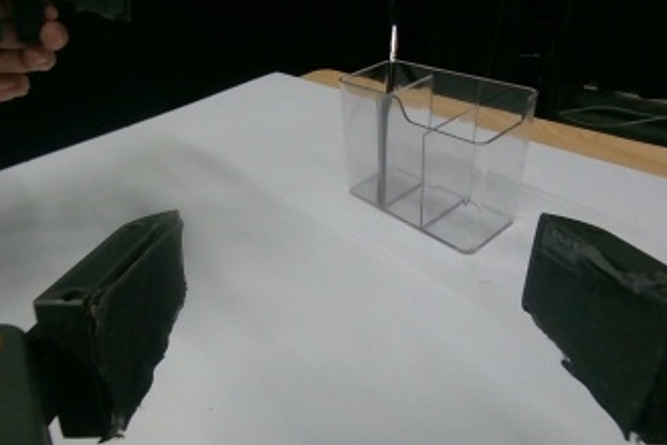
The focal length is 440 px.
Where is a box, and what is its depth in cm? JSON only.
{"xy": [437, 150], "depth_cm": 28.1}
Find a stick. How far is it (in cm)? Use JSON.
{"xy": [387, 100], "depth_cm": 29.8}
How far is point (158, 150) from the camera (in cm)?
50.5
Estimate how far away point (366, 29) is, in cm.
170.2
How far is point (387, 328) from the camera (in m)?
0.261
